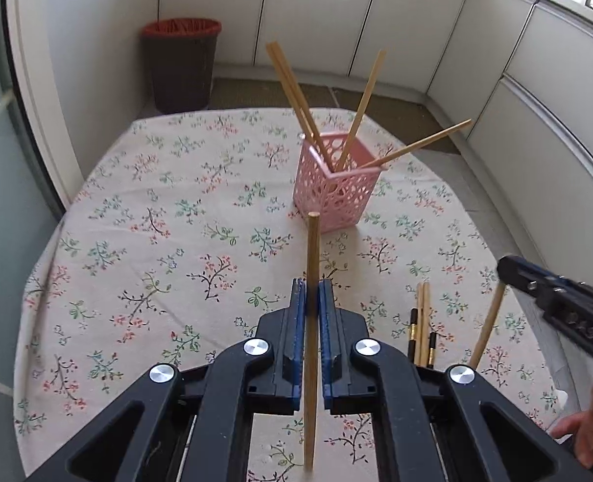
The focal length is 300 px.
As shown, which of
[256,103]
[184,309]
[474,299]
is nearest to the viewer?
[184,309]

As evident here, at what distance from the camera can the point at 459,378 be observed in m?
0.063

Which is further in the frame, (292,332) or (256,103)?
(256,103)

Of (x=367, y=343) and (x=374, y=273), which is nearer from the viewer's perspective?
(x=367, y=343)

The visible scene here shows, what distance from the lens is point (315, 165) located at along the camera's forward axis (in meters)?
0.321

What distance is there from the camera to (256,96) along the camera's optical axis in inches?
41.50

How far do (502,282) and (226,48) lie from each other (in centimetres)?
119.6

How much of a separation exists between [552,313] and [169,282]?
0.327 m

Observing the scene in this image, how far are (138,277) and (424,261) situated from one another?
1.159 ft

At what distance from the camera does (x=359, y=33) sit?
3.178ft

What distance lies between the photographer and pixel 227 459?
0.146ft

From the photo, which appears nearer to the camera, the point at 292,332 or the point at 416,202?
the point at 292,332

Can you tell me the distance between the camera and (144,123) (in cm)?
44.4

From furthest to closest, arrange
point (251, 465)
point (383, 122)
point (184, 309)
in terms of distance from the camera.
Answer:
point (383, 122) → point (184, 309) → point (251, 465)

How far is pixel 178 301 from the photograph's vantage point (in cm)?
29.3

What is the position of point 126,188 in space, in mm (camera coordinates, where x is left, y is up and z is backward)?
(238, 67, -370)

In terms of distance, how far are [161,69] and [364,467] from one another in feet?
3.436

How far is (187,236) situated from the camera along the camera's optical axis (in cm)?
34.2

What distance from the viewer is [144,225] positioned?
1.117ft

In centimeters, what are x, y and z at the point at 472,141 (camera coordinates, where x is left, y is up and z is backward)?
(-67.1, 36.8, -96.5)

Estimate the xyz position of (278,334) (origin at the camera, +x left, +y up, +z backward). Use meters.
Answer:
(0.006, -0.029, -0.092)

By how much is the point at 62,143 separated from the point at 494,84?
1.213 metres

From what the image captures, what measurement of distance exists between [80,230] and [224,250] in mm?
197
